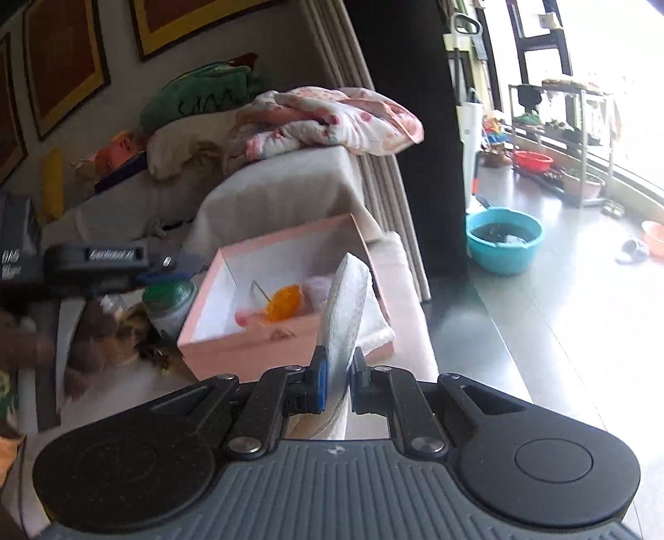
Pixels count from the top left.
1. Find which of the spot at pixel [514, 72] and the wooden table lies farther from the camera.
Can't see any wooden table
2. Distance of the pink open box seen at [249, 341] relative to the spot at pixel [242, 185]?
305 mm
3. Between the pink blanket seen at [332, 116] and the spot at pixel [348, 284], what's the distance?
524 mm
